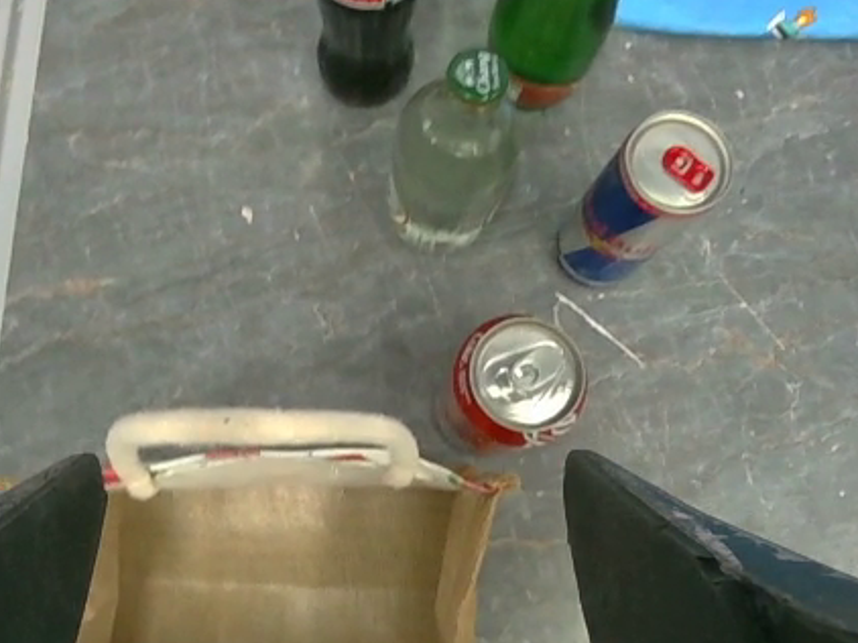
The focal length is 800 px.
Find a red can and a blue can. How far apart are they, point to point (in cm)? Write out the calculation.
Red can: pixel (517, 389), depth ≈ 37.1 cm
Blue can: pixel (669, 171), depth ≈ 36.9 cm
Gap across the image ≈ 12.4 cm
Depth gap = 37.1 - 36.9 = 0.2 cm
Straight-line distance = √(gap across the image² + depth gap²) = √(12.4² + 0.2²) = 12.4 cm
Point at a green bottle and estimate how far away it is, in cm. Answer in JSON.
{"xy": [558, 3], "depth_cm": 41.7}
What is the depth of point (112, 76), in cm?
52.3
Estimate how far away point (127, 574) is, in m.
0.459
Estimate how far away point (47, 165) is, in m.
0.512
